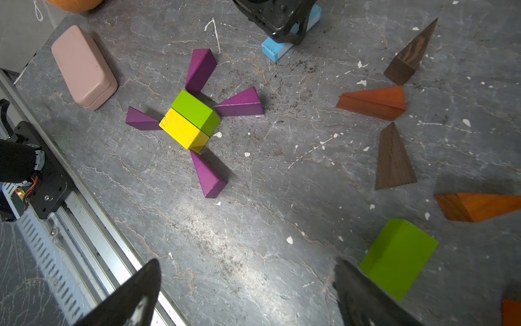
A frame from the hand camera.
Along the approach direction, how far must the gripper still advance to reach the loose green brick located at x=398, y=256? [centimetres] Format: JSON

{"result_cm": 5.0}

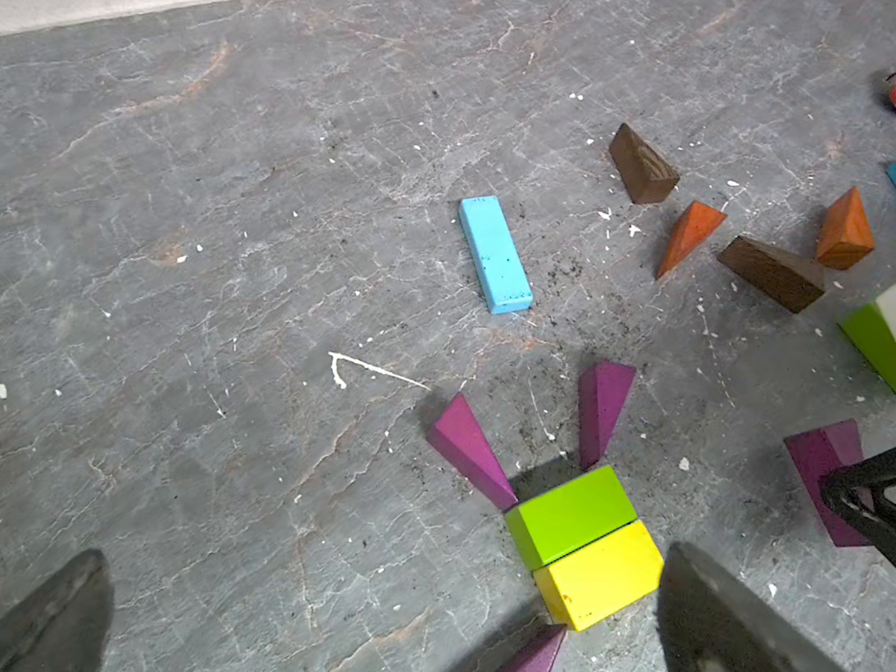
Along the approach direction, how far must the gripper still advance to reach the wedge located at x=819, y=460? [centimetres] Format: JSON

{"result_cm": 17.3}

